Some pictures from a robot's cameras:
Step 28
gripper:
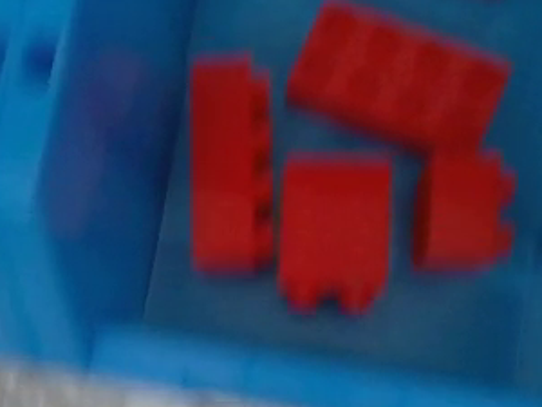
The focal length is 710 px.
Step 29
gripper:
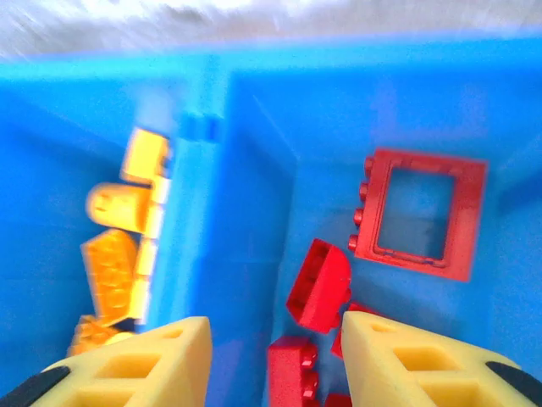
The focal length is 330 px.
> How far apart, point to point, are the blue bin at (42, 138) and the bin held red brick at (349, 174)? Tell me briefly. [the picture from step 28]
Close to 103 millimetres.
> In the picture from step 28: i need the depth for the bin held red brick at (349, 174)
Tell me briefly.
Close to 210 millimetres.
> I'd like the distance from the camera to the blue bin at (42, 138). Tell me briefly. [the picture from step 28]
143 millimetres.
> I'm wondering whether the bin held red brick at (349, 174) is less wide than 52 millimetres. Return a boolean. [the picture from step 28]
True
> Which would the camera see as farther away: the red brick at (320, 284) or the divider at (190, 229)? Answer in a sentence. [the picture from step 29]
I'd go with the red brick.
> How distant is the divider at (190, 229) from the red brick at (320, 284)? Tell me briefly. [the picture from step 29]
Roughly 86 millimetres.
